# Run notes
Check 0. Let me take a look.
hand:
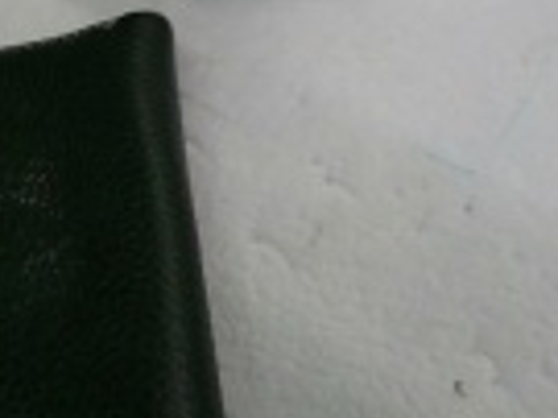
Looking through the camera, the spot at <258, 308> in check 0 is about 168 mm away.
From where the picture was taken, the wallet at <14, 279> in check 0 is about 158 mm away.
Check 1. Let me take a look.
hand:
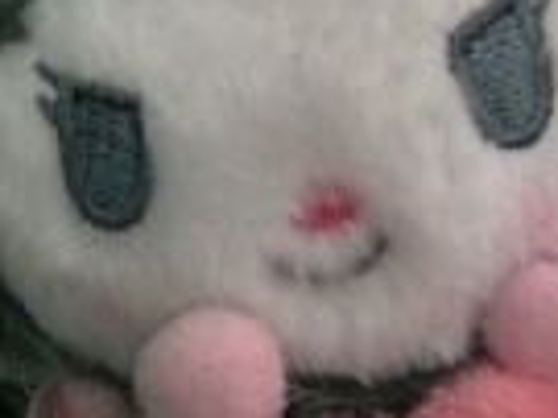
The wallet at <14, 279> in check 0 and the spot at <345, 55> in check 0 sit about 86 mm from each other.
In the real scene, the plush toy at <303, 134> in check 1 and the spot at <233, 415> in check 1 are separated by 22 mm, point to point.
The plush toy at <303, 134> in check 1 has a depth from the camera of 69 mm.
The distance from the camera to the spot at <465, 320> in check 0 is 165 mm.
